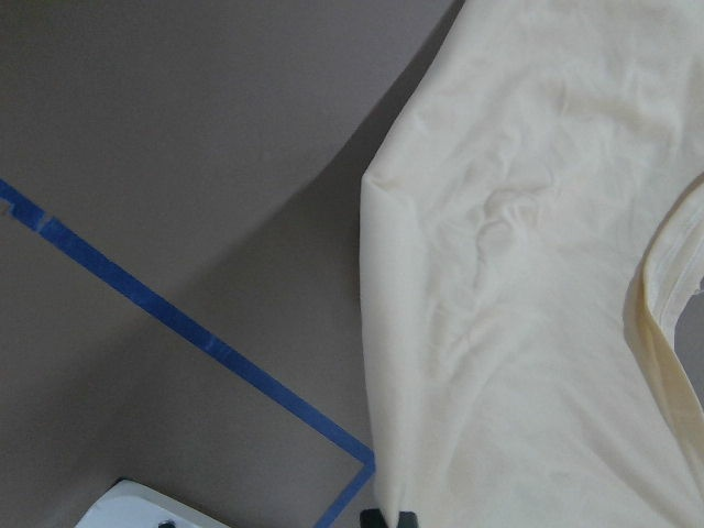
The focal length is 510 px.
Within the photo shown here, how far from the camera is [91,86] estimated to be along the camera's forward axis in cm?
22.7

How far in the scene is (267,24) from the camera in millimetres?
250

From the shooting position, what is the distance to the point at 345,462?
1.046 ft

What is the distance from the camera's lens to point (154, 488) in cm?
27.7

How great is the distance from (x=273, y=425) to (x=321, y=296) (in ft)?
0.261

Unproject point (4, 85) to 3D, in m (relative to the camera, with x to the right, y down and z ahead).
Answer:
(-0.147, -0.077, 0.215)

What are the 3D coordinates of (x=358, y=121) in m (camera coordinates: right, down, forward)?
(0.003, -0.079, 0.277)

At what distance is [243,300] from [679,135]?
0.324 meters

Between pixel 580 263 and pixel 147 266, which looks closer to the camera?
pixel 147 266

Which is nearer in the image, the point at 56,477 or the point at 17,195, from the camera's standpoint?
the point at 17,195

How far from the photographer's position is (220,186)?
25.7 cm

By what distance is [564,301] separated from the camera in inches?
13.79

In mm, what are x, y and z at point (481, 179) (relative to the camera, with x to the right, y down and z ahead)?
(76, -51, 302)

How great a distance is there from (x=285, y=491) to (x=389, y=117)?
227mm

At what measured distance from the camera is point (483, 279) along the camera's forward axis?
30.9 cm

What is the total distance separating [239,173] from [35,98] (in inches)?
3.63

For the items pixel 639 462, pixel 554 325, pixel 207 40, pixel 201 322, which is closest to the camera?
pixel 207 40

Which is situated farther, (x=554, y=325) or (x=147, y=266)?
(x=554, y=325)

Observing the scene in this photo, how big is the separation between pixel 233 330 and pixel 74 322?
76 mm

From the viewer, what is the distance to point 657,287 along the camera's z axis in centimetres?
38.1

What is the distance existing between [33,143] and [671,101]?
1.274 ft

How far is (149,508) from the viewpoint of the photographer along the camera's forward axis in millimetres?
265

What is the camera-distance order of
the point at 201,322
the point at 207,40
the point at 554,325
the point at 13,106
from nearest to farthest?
the point at 13,106 < the point at 207,40 < the point at 201,322 < the point at 554,325
